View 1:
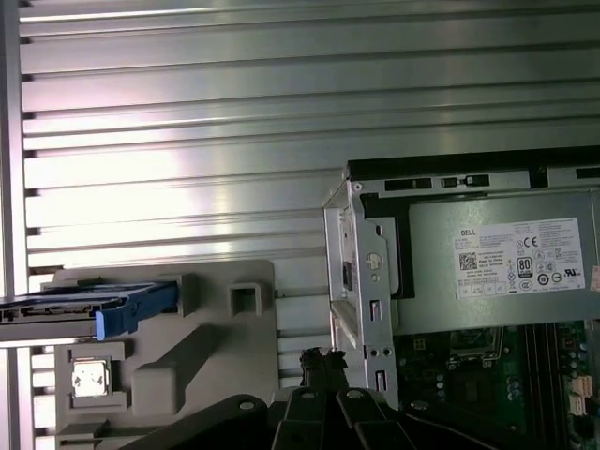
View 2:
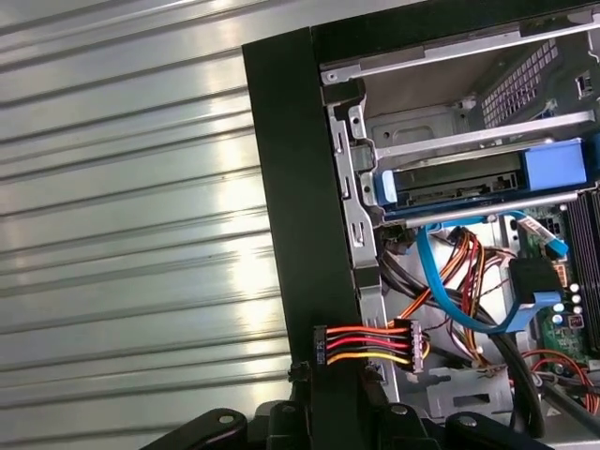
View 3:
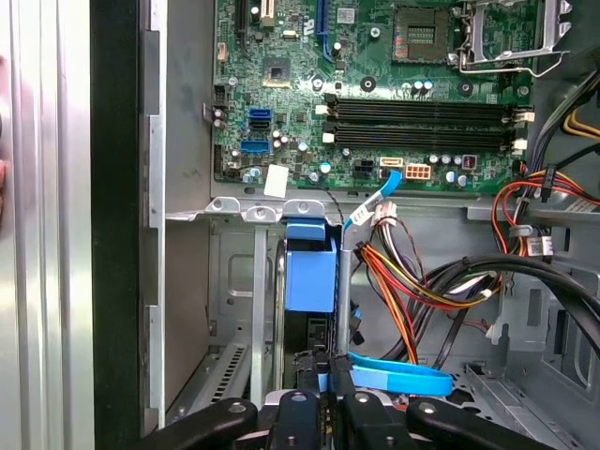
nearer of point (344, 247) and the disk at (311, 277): the disk at (311, 277)
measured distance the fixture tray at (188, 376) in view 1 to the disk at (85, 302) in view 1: 8.9 cm
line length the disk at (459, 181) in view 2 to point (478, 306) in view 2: 11.7 cm
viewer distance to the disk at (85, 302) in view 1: 22.7 cm
